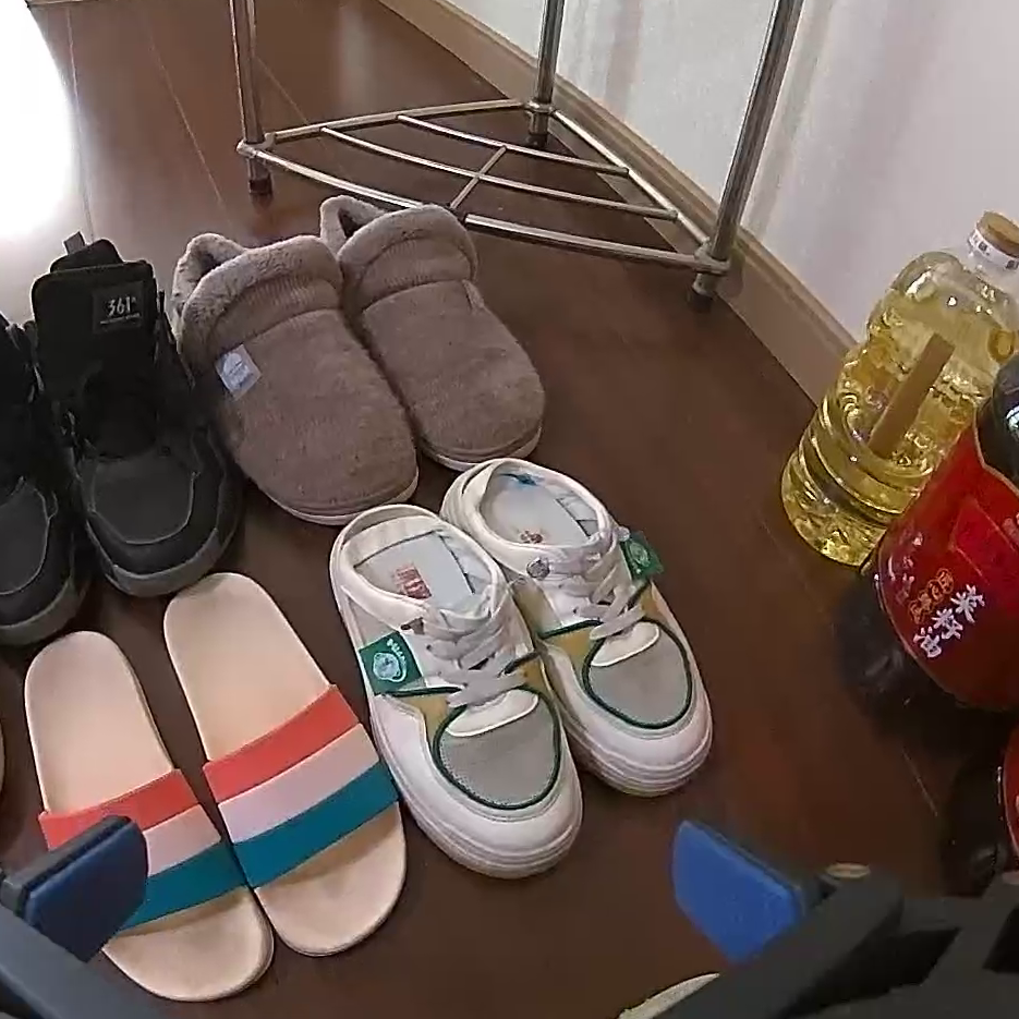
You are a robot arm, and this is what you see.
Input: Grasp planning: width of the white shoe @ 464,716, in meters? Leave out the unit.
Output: 0.098
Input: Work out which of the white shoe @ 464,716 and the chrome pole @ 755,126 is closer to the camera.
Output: white shoe
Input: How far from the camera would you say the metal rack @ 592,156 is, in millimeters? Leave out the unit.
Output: 799
